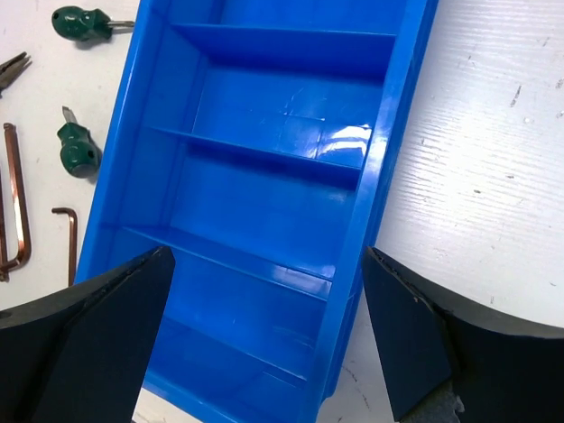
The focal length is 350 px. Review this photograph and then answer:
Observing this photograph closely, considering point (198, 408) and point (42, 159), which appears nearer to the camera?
point (198, 408)

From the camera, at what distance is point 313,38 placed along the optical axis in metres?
0.24

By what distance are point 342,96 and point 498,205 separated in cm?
13.6

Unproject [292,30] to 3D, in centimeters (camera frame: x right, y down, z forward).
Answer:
(0.7, -12.2, 23.7)

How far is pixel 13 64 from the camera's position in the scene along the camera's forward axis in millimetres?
434

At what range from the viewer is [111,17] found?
384 millimetres

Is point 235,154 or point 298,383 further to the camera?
point 235,154

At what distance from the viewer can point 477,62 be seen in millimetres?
244

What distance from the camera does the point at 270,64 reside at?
0.980ft

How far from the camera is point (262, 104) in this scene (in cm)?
30.3

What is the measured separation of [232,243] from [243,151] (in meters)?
0.08

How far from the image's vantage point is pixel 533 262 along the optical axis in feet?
0.74

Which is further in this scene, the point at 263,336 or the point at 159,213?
the point at 159,213

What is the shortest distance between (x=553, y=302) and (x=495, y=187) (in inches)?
3.16

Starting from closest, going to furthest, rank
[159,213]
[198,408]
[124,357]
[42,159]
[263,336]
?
[124,357], [198,408], [263,336], [159,213], [42,159]

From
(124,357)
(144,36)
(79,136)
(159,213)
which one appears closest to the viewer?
(124,357)

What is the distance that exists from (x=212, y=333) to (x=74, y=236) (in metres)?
0.20

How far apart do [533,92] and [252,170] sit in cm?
20.9

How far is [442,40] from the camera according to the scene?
253mm

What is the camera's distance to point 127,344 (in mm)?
107

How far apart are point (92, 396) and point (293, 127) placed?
0.24 metres

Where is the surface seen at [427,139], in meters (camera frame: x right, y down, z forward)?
(0.104, -0.052, 0.253)

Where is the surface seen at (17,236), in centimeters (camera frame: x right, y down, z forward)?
(-32.1, 3.1, 42.4)
